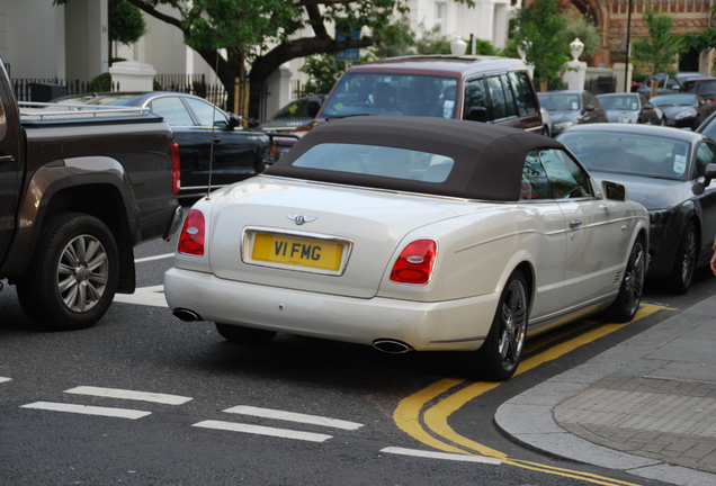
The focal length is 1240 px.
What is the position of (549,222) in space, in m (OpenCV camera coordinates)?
(1.22, -0.13, 7.91)

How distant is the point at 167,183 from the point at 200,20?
19.3 metres

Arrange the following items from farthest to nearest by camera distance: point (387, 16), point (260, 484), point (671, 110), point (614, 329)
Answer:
1. point (671, 110)
2. point (387, 16)
3. point (614, 329)
4. point (260, 484)

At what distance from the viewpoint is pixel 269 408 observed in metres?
6.42

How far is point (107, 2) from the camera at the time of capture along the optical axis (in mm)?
31844

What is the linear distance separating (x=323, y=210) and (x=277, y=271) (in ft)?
1.37

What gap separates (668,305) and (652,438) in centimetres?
531

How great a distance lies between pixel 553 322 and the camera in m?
8.30

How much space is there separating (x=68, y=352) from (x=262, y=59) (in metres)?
26.2

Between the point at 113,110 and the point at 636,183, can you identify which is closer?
the point at 113,110

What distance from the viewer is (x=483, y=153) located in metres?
7.64

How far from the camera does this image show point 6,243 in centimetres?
780

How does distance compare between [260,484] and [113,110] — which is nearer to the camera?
[260,484]

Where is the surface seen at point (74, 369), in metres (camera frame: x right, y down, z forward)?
(-1.64, 0.73, 7.18)

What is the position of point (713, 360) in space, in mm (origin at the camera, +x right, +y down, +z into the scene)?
(2334, 773, 8172)

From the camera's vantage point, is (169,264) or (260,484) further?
(169,264)

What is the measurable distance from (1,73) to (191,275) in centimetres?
197

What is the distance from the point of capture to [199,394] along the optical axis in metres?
6.70

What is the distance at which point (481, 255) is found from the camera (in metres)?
6.95

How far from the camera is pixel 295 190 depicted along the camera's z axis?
7.24 metres

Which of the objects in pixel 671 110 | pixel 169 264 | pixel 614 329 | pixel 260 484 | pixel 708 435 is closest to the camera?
pixel 260 484

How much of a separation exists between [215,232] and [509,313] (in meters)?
1.81

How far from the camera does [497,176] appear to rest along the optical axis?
25.0ft
